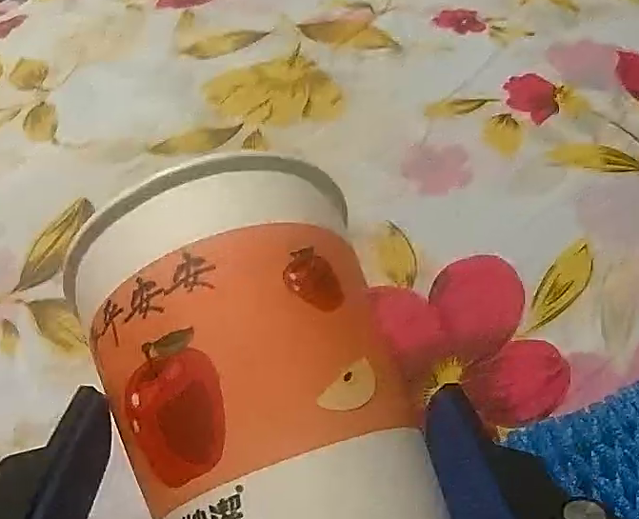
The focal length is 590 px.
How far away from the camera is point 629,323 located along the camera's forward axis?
0.166m

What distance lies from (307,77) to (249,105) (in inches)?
1.24

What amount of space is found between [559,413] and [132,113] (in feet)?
0.671

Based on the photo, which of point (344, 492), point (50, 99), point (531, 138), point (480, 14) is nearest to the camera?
point (344, 492)

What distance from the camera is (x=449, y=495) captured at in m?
0.091

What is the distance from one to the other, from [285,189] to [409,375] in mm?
69

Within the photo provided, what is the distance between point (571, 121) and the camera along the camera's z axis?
0.761 ft

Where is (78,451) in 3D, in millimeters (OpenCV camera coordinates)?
(-40, 33, 90)

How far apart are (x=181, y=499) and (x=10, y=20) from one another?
0.348 meters

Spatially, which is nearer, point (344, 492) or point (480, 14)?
point (344, 492)

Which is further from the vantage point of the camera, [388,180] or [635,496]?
[388,180]

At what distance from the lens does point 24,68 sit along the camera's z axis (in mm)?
281

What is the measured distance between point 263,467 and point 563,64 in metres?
0.253

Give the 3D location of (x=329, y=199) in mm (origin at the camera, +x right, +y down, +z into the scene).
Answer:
(2, -13, 125)

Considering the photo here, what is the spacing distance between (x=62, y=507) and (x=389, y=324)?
109 mm

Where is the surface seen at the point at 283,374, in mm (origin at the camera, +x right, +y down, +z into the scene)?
(-6, 19, 96)

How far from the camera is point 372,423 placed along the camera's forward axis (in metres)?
0.096

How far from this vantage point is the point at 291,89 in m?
0.249

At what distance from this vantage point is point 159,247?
0.106 m

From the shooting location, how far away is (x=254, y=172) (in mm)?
115

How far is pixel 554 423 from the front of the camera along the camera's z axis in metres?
0.136

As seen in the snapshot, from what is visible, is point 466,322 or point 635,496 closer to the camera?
point 635,496

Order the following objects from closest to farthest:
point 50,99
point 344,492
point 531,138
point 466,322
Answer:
1. point 344,492
2. point 466,322
3. point 531,138
4. point 50,99
